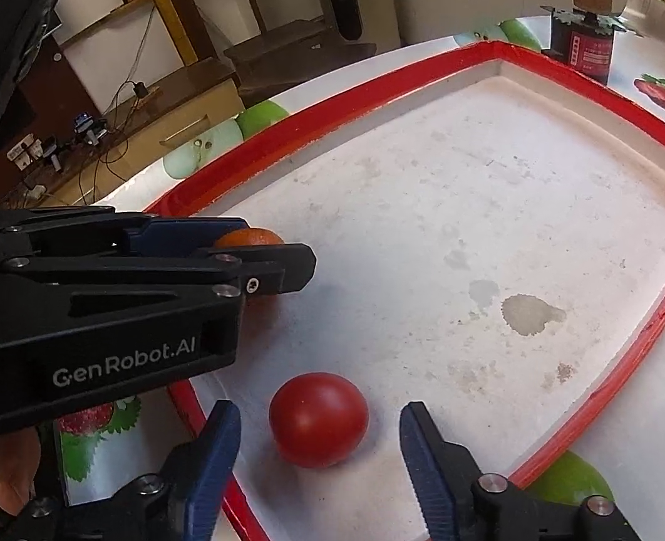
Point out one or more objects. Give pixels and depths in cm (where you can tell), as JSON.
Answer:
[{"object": "red tomato", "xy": [319, 419], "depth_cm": 11.1}, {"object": "orange", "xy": [248, 237]}]

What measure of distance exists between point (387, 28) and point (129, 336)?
81.20 inches

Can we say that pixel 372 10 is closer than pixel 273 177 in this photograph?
No

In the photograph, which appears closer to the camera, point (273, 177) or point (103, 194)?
point (273, 177)

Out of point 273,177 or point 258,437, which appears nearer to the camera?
point 258,437

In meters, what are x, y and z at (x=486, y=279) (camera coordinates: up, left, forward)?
(-0.003, -0.066, 0.158)

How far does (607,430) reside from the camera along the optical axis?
4.31 inches

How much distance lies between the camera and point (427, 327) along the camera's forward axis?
5.91 inches

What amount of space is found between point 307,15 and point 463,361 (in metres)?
2.158

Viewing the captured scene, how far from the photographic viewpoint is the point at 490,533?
0.057 metres

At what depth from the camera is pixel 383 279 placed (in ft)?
0.552

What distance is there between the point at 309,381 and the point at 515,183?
0.151 meters

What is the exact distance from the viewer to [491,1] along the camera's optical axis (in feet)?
4.111

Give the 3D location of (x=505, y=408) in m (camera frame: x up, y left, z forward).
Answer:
(-0.049, -0.064, 0.125)

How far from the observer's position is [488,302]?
0.151 m

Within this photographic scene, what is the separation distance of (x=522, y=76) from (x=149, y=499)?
0.327 meters

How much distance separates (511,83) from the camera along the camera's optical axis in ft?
0.828

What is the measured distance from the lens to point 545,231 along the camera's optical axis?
0.166 m
